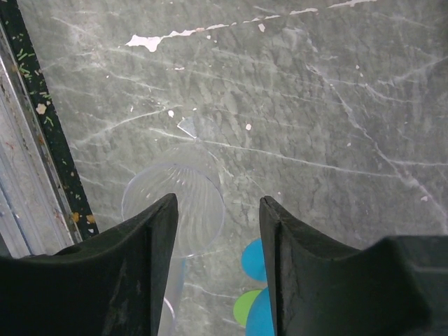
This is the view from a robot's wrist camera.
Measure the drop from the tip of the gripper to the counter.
approx. 197 mm

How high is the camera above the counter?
approx. 335 mm

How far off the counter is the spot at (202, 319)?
approx. 0 mm

